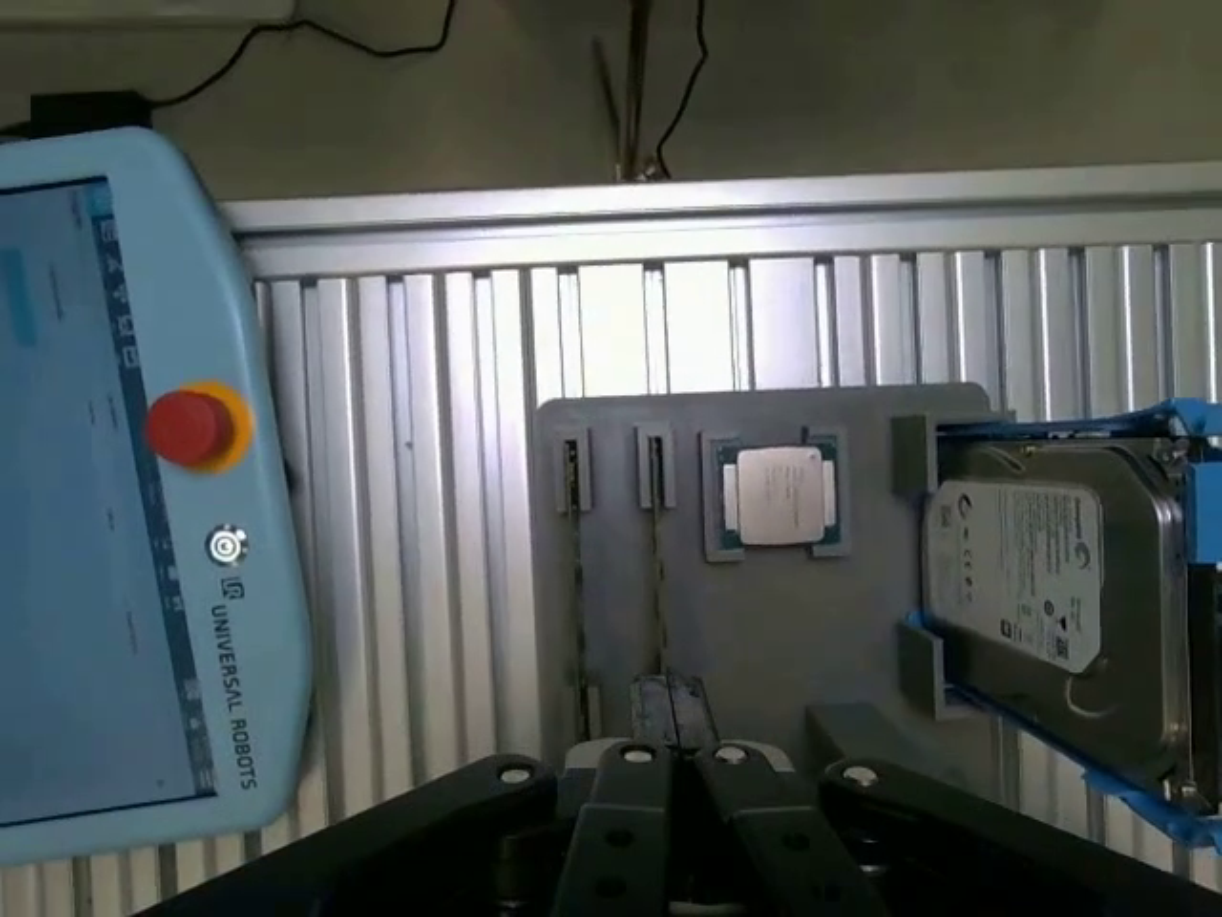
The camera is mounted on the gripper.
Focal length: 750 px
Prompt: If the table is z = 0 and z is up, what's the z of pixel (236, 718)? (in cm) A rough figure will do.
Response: It's 4 centimeters up.

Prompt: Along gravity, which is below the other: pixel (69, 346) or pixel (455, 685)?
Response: It's pixel (455, 685).

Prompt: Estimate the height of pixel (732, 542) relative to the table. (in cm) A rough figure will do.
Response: Its height is 2 centimeters.

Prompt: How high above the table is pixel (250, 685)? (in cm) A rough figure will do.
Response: It's 4 centimeters up.

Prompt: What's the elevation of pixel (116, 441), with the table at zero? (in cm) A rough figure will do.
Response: It's 4 centimeters up.

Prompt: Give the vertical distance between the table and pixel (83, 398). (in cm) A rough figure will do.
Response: Its height is 4 centimeters.

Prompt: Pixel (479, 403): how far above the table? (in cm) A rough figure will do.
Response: Its height is 0 centimeters.

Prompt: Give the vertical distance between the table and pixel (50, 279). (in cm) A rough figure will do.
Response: It's 4 centimeters up.

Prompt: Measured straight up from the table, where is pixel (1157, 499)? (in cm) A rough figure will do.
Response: It's 15 centimeters up.

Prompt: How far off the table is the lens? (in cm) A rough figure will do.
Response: It's 35 centimeters up.

